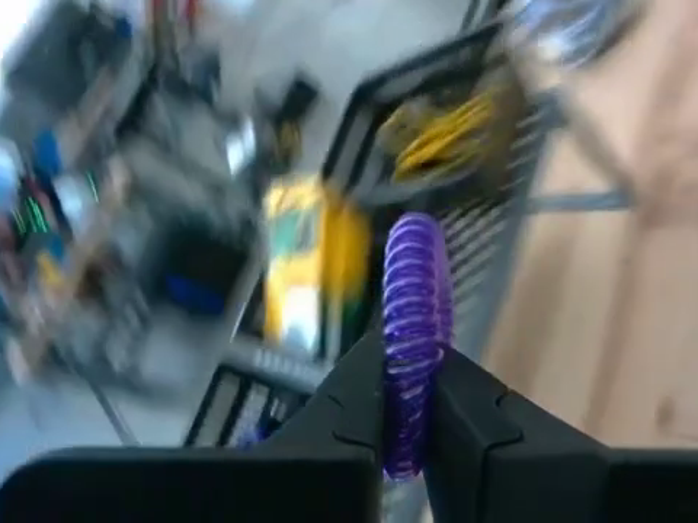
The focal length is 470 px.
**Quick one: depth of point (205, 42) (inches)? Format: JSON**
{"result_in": 131.6}

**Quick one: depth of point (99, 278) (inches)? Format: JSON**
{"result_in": 115.4}

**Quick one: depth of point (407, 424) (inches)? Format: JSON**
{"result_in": 3.3}

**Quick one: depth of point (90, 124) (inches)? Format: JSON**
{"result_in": 116.7}

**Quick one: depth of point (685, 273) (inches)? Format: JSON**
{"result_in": 12.4}

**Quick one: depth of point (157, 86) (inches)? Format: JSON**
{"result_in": 124.6}

